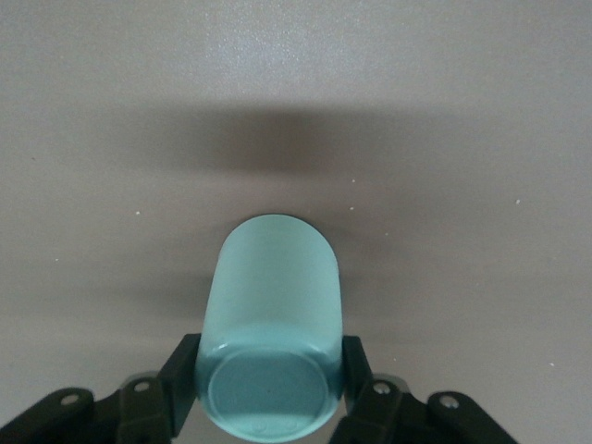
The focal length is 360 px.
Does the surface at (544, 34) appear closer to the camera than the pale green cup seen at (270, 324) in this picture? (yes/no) no
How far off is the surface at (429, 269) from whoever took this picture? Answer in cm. 20.5 cm
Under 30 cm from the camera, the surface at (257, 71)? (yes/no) yes
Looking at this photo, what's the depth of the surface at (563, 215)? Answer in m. 0.193 m
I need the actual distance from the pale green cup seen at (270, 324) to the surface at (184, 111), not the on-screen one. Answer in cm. 11.2 cm
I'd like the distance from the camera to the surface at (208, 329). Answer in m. 0.136 m
